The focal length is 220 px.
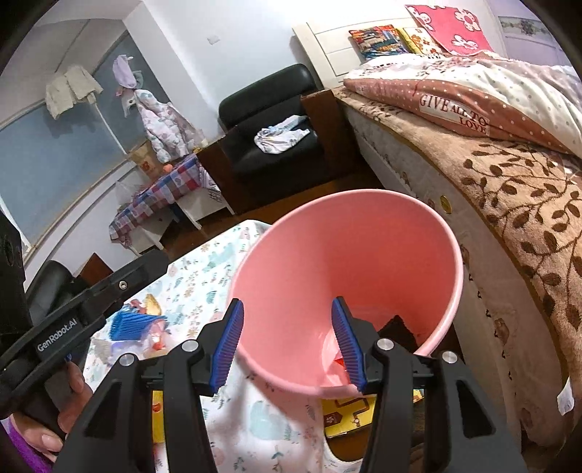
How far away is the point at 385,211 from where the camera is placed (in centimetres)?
23.7

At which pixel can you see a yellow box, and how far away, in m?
(349,414), 0.269 m

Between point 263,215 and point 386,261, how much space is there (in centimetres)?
118.3

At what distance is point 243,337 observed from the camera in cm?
18.6

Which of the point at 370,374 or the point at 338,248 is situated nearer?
the point at 370,374

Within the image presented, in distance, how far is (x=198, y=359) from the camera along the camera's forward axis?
0.233ft

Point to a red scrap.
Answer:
(340,360)

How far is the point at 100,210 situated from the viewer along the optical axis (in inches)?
62.27

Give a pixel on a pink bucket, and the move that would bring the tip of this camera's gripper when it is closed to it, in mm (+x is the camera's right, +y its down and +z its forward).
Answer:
(345, 255), offset (79, -25, 184)

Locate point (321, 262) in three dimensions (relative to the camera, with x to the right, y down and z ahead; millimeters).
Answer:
(45, 21, 314)

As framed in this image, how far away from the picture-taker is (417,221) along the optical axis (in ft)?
0.66

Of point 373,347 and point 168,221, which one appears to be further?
point 168,221

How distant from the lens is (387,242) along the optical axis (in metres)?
0.26

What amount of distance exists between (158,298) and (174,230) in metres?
1.96

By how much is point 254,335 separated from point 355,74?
129.5cm

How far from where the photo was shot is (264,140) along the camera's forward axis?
1.23 metres

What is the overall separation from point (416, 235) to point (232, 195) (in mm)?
1368

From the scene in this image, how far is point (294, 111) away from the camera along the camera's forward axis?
139.3 cm

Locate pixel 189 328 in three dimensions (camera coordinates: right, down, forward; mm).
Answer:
(-135, 110, 270)

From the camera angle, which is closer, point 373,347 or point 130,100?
point 373,347
